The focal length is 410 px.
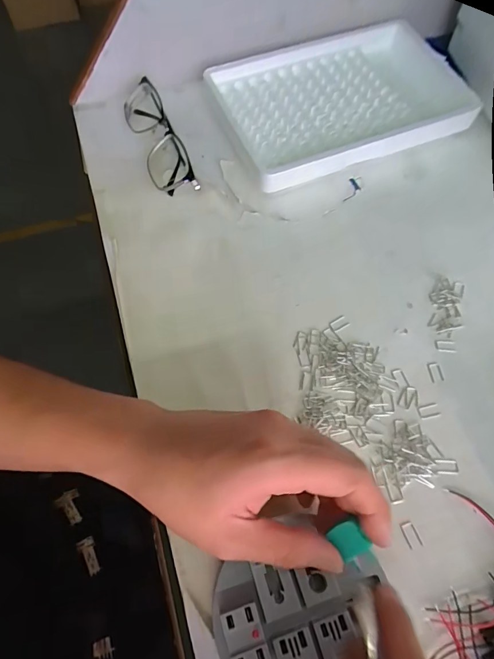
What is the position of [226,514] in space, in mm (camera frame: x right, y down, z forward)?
(-10, 92, 198)

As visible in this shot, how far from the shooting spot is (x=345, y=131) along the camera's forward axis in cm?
41.0

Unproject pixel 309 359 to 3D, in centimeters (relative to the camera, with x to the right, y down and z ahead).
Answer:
(4.8, 2.3, 31.5)

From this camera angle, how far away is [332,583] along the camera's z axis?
0.229 m

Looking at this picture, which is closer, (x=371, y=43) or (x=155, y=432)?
(x=155, y=432)

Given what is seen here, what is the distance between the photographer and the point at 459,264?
361 mm

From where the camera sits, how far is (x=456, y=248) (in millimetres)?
370

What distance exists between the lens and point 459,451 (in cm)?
28.4

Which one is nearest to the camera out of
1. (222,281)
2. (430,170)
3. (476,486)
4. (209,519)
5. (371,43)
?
(209,519)

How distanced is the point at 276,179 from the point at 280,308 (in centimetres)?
12.5

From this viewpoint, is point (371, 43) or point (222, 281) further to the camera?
point (371, 43)

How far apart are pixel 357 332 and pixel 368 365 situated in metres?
0.029

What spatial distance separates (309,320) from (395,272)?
9.0 cm

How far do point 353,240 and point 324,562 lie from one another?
260 mm

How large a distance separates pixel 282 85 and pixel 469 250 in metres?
0.259

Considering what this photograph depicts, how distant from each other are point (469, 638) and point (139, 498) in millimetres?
206

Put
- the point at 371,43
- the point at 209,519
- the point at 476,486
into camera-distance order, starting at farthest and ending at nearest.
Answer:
the point at 371,43 > the point at 476,486 > the point at 209,519

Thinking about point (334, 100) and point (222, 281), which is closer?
point (222, 281)

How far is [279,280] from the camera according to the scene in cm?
34.3

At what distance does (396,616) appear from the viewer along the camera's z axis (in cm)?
19.1

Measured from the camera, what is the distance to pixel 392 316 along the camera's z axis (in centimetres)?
33.1

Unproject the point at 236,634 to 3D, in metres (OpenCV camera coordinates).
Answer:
(-0.005, 0.166, 0.215)

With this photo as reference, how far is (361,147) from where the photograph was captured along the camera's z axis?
386 mm
